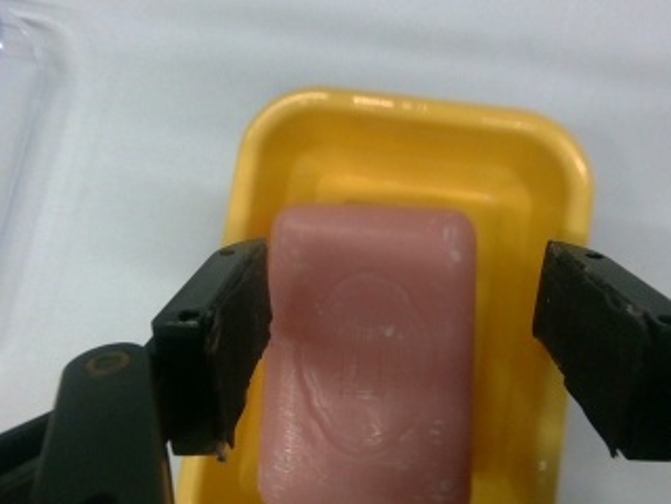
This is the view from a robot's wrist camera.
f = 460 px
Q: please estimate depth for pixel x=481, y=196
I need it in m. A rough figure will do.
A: About 0.14 metres.
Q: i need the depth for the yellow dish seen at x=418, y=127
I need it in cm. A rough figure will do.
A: 12 centimetres.
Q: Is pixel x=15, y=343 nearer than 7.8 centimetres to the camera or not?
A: Nope
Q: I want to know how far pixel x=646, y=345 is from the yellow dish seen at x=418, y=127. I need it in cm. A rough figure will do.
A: Straight line: 8 centimetres.
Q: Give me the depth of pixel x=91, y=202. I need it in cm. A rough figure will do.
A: That's 17 centimetres.
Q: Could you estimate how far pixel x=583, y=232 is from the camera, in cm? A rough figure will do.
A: Approximately 11 centimetres.
